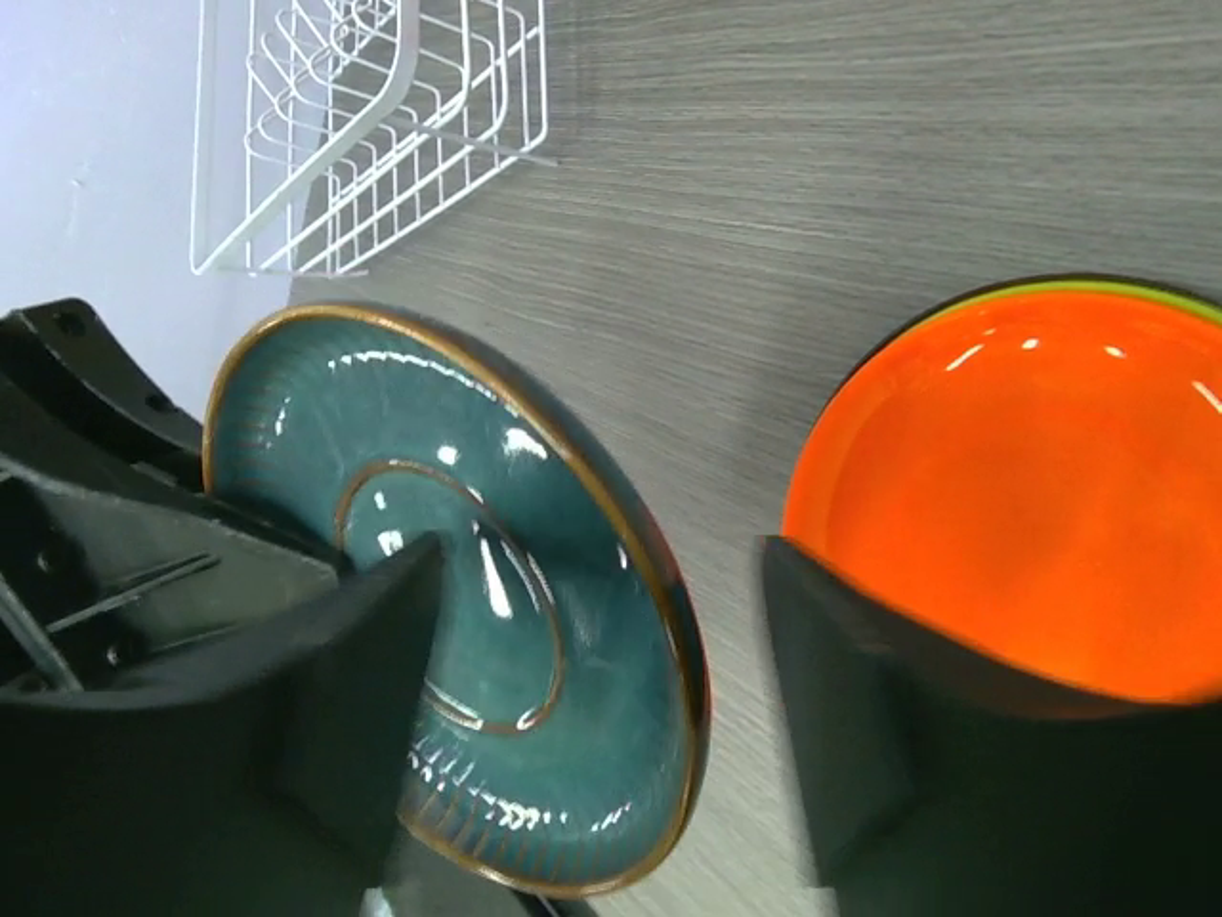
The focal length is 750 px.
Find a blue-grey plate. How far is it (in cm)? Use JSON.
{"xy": [367, 425], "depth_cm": 15.6}
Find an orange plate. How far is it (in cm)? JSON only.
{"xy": [1012, 476], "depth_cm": 22.5}
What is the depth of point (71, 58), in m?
0.567
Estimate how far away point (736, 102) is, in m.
0.328
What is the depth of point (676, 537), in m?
0.339
